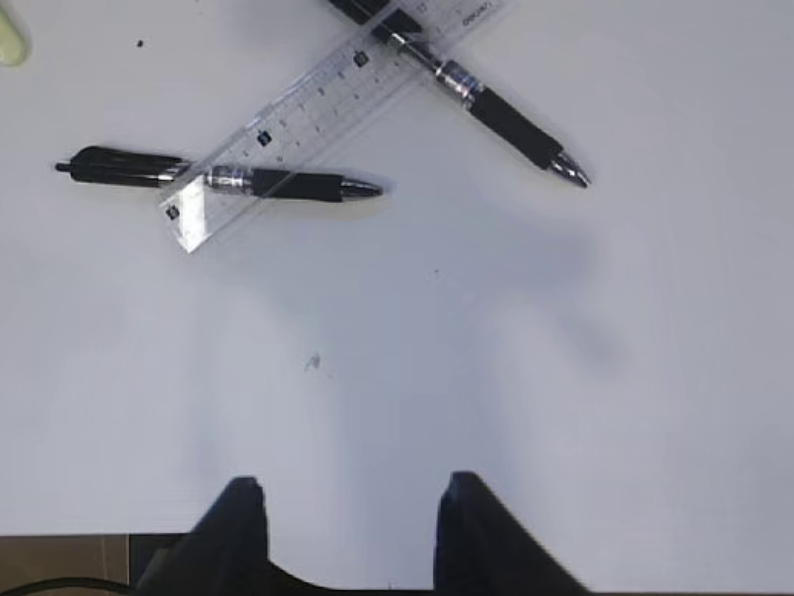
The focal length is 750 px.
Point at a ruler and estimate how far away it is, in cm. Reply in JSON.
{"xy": [327, 103], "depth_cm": 30.3}
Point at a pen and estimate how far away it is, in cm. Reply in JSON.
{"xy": [400, 31], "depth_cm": 29.5}
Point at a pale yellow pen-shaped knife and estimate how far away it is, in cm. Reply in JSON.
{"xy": [9, 42], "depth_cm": 34.0}
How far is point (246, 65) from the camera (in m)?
0.32
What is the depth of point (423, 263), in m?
0.31
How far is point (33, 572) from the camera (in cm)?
119.7
